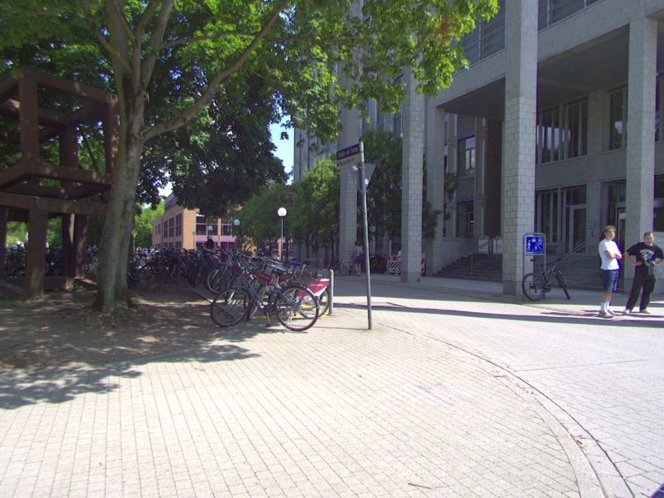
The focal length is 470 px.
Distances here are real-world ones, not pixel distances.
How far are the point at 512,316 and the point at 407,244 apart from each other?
937 cm

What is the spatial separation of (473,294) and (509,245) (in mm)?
1731

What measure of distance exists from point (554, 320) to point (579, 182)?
18.0 m

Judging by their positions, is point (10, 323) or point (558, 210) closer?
point (10, 323)

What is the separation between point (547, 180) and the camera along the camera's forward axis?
87.1ft

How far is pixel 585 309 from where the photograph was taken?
37.4ft

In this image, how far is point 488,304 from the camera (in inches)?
460

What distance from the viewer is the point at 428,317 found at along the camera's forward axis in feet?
30.2

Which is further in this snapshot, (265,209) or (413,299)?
(265,209)

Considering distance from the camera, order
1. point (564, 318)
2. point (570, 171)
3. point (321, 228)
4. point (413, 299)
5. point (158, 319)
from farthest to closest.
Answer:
1. point (321, 228)
2. point (570, 171)
3. point (413, 299)
4. point (564, 318)
5. point (158, 319)

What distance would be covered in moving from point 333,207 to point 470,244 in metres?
9.15

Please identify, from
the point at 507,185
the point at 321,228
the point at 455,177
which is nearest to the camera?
the point at 507,185

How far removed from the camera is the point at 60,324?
6721 mm

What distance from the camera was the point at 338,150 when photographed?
831cm

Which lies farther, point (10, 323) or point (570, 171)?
point (570, 171)

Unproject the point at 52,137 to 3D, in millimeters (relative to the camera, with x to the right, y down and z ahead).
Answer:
(-7936, -3062, 12903)

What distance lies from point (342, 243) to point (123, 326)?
58.5 ft

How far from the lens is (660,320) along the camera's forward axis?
10037 millimetres

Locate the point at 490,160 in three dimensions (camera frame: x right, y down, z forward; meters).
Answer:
(10.03, -5.45, 31.47)

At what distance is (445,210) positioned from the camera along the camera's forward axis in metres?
29.6

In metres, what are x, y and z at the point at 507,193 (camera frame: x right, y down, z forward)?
(5.20, -1.60, 14.71)

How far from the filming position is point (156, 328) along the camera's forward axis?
697 centimetres

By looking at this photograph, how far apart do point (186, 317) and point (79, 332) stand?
1890 millimetres
